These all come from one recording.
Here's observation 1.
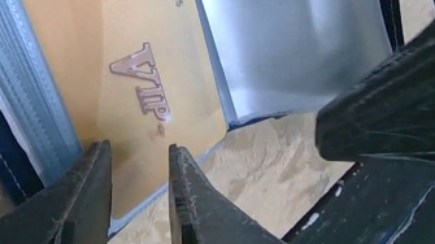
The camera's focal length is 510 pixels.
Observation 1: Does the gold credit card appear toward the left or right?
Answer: left
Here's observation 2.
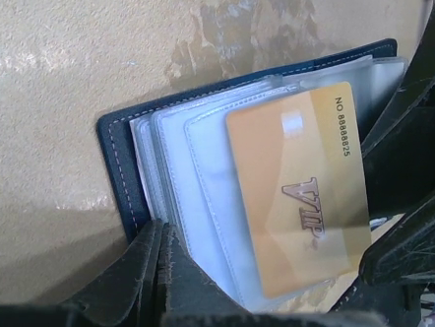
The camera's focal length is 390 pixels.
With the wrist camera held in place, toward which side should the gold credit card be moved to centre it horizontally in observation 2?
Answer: left
